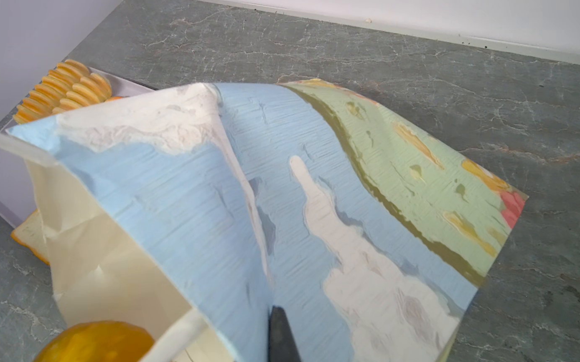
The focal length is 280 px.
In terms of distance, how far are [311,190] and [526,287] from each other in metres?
0.274

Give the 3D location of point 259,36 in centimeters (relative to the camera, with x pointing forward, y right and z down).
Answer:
(49.2, -5.6, -24.6)

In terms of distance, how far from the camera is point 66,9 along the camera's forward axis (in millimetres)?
563

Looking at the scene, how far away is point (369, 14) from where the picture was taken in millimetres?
471

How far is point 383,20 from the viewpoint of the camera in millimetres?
464

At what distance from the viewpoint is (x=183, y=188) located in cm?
8.4

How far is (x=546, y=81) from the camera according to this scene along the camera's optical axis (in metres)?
0.380

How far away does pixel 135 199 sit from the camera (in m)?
0.078

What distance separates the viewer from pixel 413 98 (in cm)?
39.4

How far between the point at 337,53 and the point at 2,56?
64.2 centimetres

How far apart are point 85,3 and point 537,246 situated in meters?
0.891

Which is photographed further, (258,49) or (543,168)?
(258,49)

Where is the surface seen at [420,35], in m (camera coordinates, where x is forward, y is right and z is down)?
(0.441, 0.197, -0.211)

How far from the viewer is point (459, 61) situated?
16.18 inches

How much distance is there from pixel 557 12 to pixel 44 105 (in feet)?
2.514

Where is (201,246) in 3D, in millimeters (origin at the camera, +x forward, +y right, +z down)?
(75, -24, 16)

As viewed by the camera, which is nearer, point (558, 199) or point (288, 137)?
point (288, 137)

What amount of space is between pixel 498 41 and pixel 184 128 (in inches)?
19.33

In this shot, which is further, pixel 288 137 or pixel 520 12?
pixel 520 12

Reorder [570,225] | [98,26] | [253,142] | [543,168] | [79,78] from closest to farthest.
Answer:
[253,142], [570,225], [543,168], [79,78], [98,26]

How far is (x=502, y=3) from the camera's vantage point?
1.287ft

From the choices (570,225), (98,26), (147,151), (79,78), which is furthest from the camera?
(98,26)

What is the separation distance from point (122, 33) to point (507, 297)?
2.447ft
